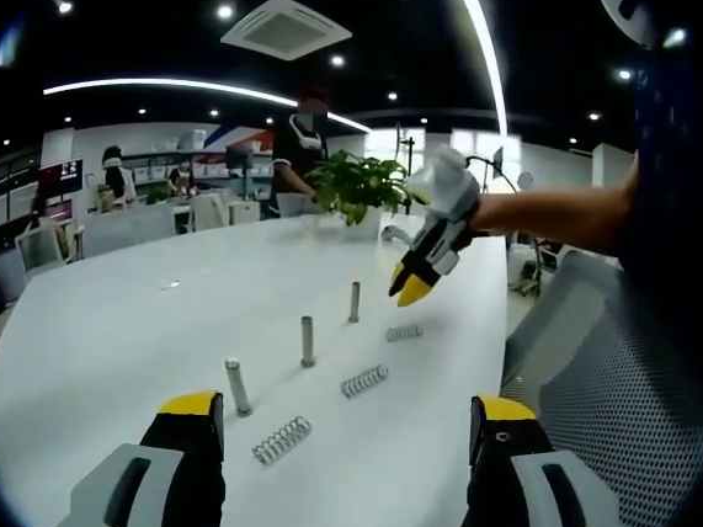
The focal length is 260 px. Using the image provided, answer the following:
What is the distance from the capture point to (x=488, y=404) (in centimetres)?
8.5

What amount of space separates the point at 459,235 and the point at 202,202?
2737 millimetres

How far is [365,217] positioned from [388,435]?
790mm

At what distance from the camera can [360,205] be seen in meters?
0.868

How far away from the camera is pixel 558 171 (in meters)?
3.446

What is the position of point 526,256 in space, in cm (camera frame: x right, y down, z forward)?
(207.1, -10.6, 259.1)

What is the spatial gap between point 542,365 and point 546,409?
0.221 feet

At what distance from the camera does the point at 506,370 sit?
28.0 centimetres

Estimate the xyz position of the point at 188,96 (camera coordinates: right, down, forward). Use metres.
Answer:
(-2.886, -3.019, 3.253)

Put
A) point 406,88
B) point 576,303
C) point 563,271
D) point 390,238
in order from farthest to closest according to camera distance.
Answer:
1. point 406,88
2. point 390,238
3. point 563,271
4. point 576,303

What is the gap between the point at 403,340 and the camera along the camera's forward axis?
332 mm

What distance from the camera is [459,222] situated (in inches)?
11.26

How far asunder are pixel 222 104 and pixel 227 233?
4380mm

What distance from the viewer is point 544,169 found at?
3.588m

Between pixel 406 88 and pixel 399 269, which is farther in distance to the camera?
pixel 406 88

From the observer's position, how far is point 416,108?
413.8 cm

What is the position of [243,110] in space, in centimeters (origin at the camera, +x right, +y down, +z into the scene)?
(-205.9, -294.6, 403.8)

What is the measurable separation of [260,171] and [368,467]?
496.8 cm

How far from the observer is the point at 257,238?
36.16 inches

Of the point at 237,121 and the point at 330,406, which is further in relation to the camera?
the point at 237,121

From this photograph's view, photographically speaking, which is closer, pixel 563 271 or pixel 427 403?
pixel 427 403

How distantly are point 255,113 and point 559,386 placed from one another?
17.821ft

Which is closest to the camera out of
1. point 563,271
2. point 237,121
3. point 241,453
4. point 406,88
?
point 241,453
